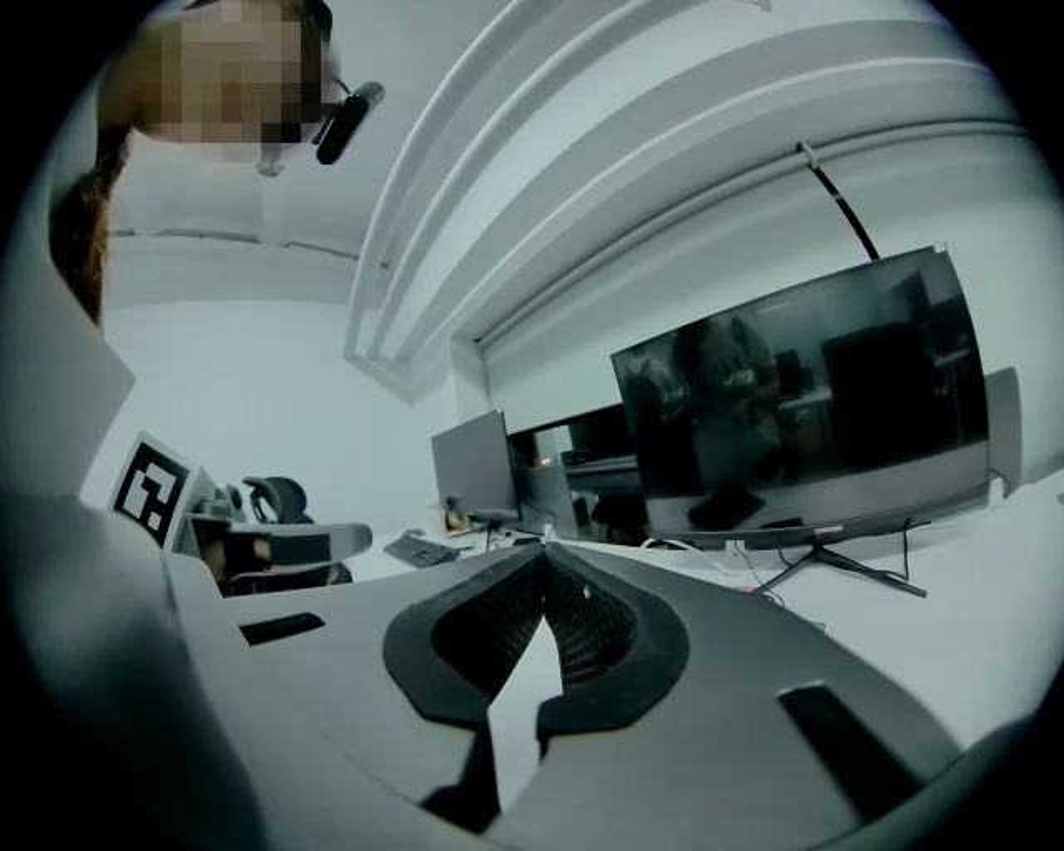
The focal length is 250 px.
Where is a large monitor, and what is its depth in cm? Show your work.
Location: (474, 474)
Edges: (465, 424), (482, 517)
Size in the image = sqrt((482 - 465)^2 + (517 - 424)^2) = 95 px
Real size ≈ 35.5 cm
Depth = focal length * real size / size in the image = 250 * 35.5 / 95 = 93.4 cm
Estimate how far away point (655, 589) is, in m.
0.066
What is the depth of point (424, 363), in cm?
163.5
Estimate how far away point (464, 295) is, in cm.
125.1
